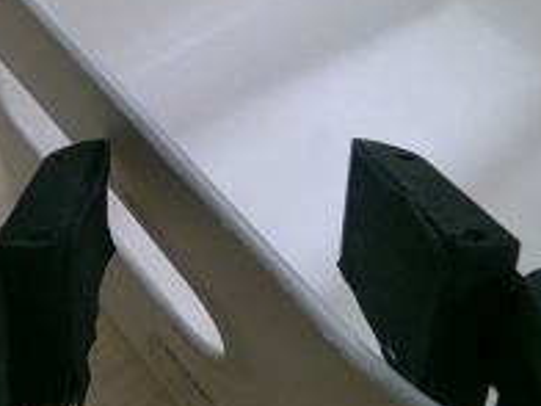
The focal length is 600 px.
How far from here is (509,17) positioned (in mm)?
304

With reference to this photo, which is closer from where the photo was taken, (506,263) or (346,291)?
(506,263)

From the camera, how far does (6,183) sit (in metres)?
0.225

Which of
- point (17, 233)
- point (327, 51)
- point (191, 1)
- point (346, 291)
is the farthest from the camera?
point (327, 51)

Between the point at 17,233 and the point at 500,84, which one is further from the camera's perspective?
the point at 500,84

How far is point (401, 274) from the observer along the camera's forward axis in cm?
8.7

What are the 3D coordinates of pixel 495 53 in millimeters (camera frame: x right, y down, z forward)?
(109, -74, 310)

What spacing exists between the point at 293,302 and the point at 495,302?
0.080ft

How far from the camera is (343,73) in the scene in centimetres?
28.5

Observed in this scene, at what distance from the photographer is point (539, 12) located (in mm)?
293

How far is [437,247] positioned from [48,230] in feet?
0.157

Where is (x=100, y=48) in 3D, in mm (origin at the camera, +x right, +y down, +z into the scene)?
(-71, -65, 240)

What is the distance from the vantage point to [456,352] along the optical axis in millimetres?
82

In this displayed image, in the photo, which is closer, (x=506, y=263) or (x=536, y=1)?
(x=506, y=263)

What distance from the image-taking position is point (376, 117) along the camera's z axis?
0.279 m

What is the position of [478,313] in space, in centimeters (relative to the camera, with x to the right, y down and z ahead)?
(2.5, 1.3, 8.0)

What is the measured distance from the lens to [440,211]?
82mm

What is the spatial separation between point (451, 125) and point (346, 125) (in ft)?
0.163

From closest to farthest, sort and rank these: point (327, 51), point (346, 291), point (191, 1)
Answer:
point (346, 291), point (191, 1), point (327, 51)

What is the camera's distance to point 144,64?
256 mm

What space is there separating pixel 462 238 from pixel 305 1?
244 mm

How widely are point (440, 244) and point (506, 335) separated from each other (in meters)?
0.014

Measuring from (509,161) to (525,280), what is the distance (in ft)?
0.728
